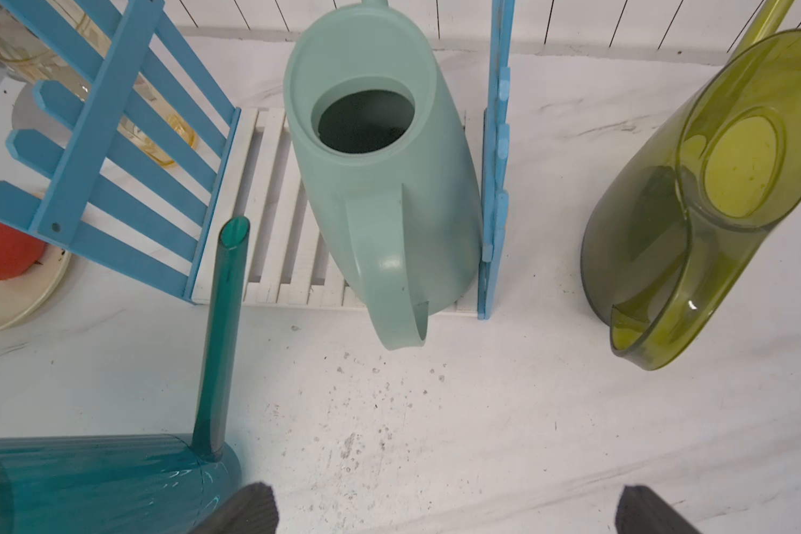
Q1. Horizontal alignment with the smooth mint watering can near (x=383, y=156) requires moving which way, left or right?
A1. left

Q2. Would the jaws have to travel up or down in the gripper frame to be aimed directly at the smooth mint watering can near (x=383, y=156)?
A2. up

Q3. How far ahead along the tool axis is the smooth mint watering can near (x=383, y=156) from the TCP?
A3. 124 millimeters

